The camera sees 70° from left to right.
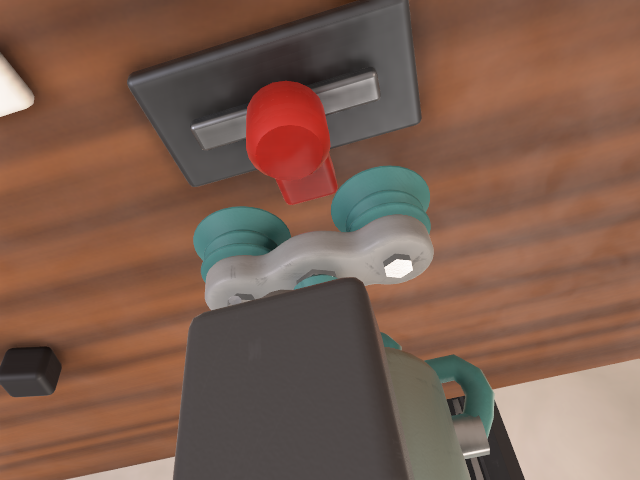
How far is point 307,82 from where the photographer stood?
165 mm

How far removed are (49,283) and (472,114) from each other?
0.729ft

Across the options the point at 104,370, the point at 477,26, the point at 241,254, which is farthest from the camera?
the point at 104,370

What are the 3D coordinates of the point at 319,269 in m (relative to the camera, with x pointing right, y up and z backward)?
(0.000, -0.009, -0.133)

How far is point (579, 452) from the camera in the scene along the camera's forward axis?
1.694 metres

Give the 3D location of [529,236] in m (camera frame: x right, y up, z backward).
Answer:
(0.115, 0.002, -0.253)

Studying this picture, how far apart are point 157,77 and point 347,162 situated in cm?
8.4

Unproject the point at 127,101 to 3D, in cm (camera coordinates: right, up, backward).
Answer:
(-7.2, 5.1, -17.1)

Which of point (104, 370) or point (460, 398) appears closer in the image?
point (104, 370)

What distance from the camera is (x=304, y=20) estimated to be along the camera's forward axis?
0.152 metres

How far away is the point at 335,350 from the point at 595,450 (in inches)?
80.60

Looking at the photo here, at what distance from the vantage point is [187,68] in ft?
0.514

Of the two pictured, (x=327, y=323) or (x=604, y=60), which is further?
(x=604, y=60)

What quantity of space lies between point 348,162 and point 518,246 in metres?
0.119

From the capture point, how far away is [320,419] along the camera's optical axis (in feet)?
0.203

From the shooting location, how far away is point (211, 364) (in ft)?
0.236

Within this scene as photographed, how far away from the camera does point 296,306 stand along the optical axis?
0.075m

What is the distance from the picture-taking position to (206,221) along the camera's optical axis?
0.147 m

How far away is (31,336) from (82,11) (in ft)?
0.663

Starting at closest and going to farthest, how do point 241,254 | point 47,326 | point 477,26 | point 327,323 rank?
point 327,323
point 241,254
point 477,26
point 47,326

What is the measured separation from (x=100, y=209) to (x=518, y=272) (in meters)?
0.231

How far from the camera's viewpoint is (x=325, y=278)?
5.10 inches

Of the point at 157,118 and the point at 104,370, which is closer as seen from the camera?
the point at 157,118
